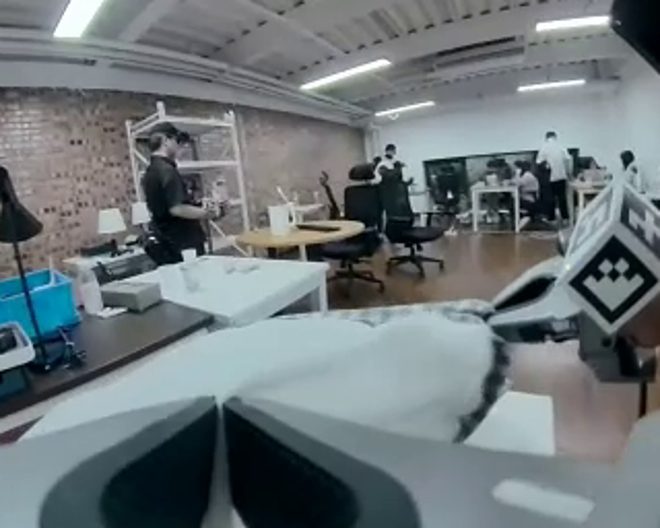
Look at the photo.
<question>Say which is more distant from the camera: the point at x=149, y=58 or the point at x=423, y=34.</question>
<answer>The point at x=423, y=34.</answer>
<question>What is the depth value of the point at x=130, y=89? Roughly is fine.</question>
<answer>2.5 m.</answer>
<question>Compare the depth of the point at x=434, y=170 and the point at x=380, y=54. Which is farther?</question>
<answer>The point at x=434, y=170.</answer>
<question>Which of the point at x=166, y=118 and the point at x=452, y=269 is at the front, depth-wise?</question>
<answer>The point at x=166, y=118.</answer>
